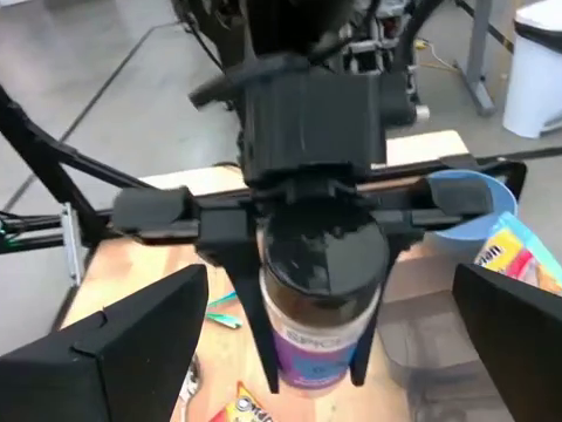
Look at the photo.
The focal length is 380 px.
[request] Taking 300 millimeters as the threshold, is the surface at (426, 382) beyond it from the camera?
[reply] Yes
[request] Estimate, in the real 3D scene, the distance from the surface at (384, 195) to the surface at (556, 126). Use millimeters. No need to be exact.
[reply] 2310 millimeters
[request] Which one is closer up, the surface at (49, 89) or the surface at (384, 195)?
[reply] The surface at (384, 195)
[request] Estimate the distance that separates the surface at (49, 89) and the surface at (552, 137). Use millimeters. No need to be exact.
[reply] 3992 millimeters
[request] Find the real distance, not the image one, between the surface at (417, 177) and the surface at (426, 382). Use millimeters. No need to be exact.
[reply] 403 millimeters
